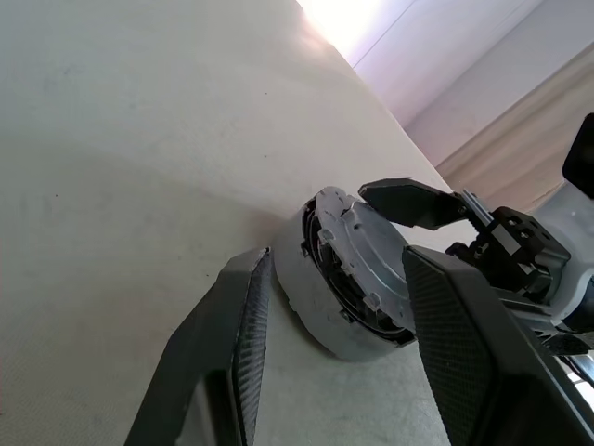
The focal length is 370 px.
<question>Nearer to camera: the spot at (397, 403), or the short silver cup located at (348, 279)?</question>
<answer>the short silver cup located at (348, 279)</answer>
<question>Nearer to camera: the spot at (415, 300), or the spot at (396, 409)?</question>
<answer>the spot at (415, 300)</answer>
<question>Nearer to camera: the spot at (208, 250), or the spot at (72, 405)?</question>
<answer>the spot at (72, 405)</answer>
